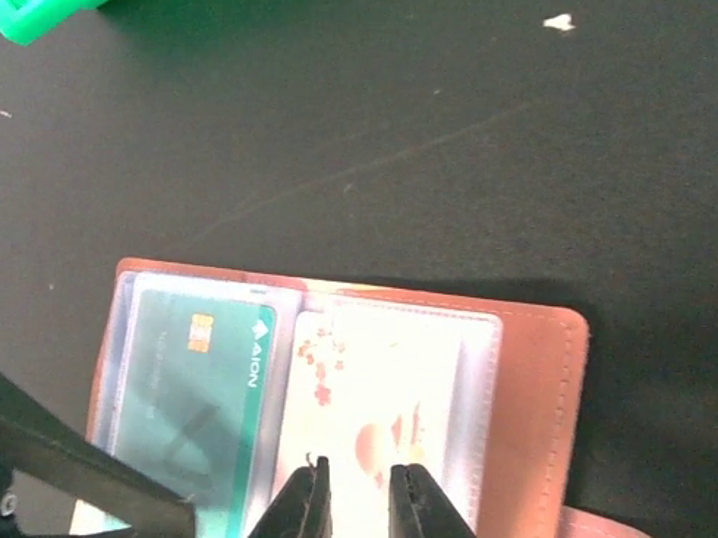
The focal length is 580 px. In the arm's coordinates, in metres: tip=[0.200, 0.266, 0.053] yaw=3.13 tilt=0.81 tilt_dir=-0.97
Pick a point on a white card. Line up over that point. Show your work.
White card: pixel (384, 368)
Going straight down, the gripper lands at: (449, 470)
Error right in the picture ≈ -0.015 m
Error up in the picture ≈ 0.023 m
Picture right, in the arm's axes = (cos(yaw), sin(yaw)) = (cos(3.13), sin(3.13)) = (-1.000, 0.012)
Picture up, in the arm's axes = (-sin(yaw), cos(yaw)) = (-0.012, -1.000)
Move = error right × picture right + error up × picture up = -0.015 × (-1.000, 0.012) + 0.023 × (-0.012, -1.000) = (0.015, -0.023) m
Goal = tip + move = (0.200, 0.266) + (0.015, -0.023) = (0.215, 0.243) m
Length of the move = √(0.015² + (-0.023)²) = 0.027 m
Already lined up (within 0.02 m)? 0.027 ≥ 0.02, so no
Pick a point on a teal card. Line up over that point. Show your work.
Teal card: pixel (194, 389)
Going straight down, the gripper lands at: (449, 470)
Error right in the picture ≈ -0.077 m
Error up in the picture ≈ 0.019 m
Picture right, in the arm's axes = (cos(yaw), sin(yaw)) = (cos(3.13), sin(3.13)) = (-1.000, 0.012)
Picture up, in the arm's axes = (-sin(yaw), cos(yaw)) = (-0.012, -1.000)
Move = error right × picture right + error up × picture up = -0.077 × (-1.000, 0.012) + 0.019 × (-0.012, -1.000) = (0.077, -0.020) m
Goal = tip + move = (0.200, 0.266) + (0.077, -0.020) = (0.277, 0.246) m
Length of the move = √(0.077² + (-0.020)²) = 0.080 m
Already lined up (within 0.02 m)? 0.080 ≥ 0.02, so no
